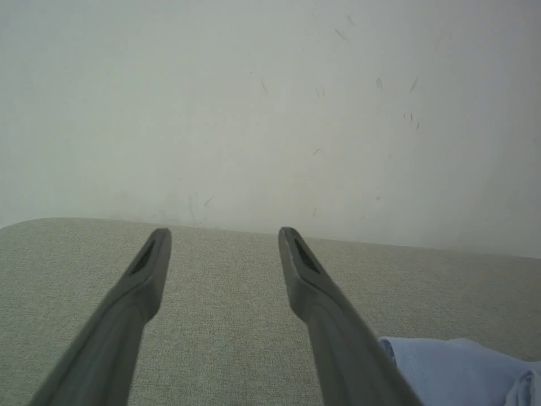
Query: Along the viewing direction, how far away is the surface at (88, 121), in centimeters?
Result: 48.3 centimeters
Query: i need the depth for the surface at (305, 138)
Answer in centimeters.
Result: 54.4 centimeters
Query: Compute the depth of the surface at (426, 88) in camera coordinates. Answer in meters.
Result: 0.528 meters
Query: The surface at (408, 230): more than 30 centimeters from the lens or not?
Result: yes
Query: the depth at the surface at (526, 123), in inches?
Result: 22.8 inches
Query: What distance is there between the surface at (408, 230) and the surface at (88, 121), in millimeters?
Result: 712 millimeters
